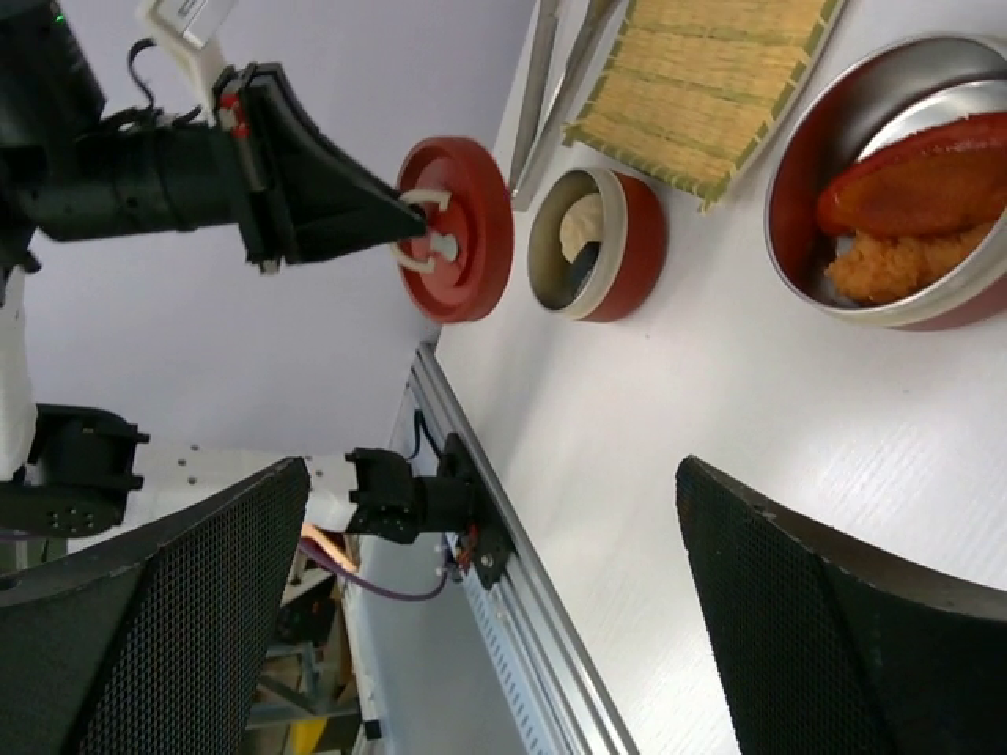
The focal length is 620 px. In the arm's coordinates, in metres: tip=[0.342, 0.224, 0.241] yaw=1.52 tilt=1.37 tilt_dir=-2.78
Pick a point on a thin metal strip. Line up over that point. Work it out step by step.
Thin metal strip: pixel (582, 707)
Going straight down, the gripper lands at: (979, 495)
Offset right in the image: about -0.307 m
Offset up in the image: about -0.149 m
Image right, in the arm's axes = (cos(yaw), sin(yaw)) = (cos(1.52), sin(1.52)) = (0.051, 0.999)
Image up, in the arm's axes = (-sin(yaw), cos(yaw)) = (-0.999, 0.051)
Move = offset right * image right + offset up * image up = -0.307 * (0.051, 0.999) + (-0.149) * (-0.999, 0.051) = (0.133, -0.314) m
New position = tip + move = (0.342, 0.224) + (0.133, -0.314) = (0.475, -0.090) m
Distance to move = sqrt(0.133^2 + (-0.314)^2) = 0.341 m
Lined up before the move (within 0.02 m)? 0.341 >= 0.02, so no
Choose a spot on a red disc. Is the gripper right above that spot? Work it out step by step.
Red disc: pixel (463, 290)
Going straight down, the gripper lands at: (979, 495)
Offset right in the image: about -0.191 m
Offset up in the image: about 0.129 m
Image right, in the arm's axes = (cos(yaw), sin(yaw)) = (cos(1.52), sin(1.52)) = (0.051, 0.999)
Image up, in the arm's axes = (-sin(yaw), cos(yaw)) = (-0.999, 0.051)
Move = offset right * image right + offset up * image up = -0.191 * (0.051, 0.999) + 0.129 * (-0.999, 0.051) = (-0.139, -0.184) m
New position = tip + move = (0.342, 0.224) + (-0.139, -0.184) = (0.203, 0.040) m
Distance to move = sqrt((-0.139)^2 + (-0.184)^2) = 0.231 m
Lined up (within 0.02 m)? 0.231 >= 0.02, so no
